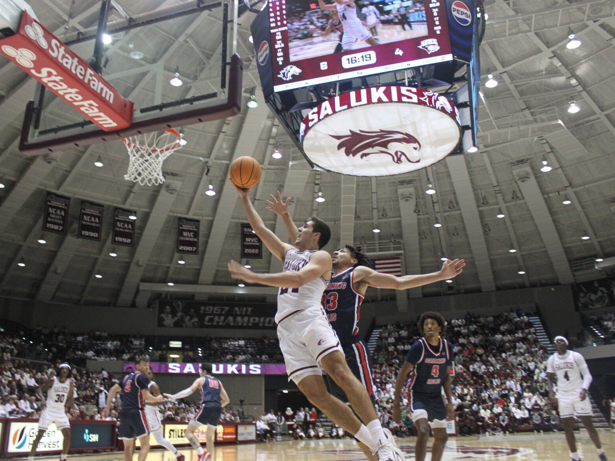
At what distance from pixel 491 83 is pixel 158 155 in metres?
11.8

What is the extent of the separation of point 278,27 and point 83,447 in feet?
40.0

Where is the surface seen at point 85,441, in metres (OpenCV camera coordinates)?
(-6.19, 5.90, 15.05)

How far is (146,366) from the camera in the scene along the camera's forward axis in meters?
8.89

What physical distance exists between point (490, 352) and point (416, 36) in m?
24.0

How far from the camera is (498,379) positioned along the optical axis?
2642cm

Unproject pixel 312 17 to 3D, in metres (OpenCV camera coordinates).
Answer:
(0.10, -4.59, 11.73)

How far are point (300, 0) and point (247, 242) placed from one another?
17444 mm

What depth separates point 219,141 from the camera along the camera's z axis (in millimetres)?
24172

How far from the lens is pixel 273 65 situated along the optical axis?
1188cm

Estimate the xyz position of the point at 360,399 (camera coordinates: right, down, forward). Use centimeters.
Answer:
(41, 131, 424)

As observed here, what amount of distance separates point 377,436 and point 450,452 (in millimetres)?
7733

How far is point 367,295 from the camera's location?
3894 cm

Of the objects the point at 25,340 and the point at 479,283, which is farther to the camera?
the point at 479,283

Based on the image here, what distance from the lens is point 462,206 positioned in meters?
27.5

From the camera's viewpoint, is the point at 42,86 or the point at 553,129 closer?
the point at 42,86

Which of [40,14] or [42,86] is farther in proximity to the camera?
[40,14]

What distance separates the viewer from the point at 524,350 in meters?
29.7

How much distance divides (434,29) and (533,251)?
24935 millimetres

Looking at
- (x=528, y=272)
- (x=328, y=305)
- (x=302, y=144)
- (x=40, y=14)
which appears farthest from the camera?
(x=528, y=272)

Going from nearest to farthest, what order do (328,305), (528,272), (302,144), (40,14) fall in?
(328,305) → (302,144) → (40,14) → (528,272)

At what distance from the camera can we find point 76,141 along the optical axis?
27.5 feet

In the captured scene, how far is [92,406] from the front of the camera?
21.1 m
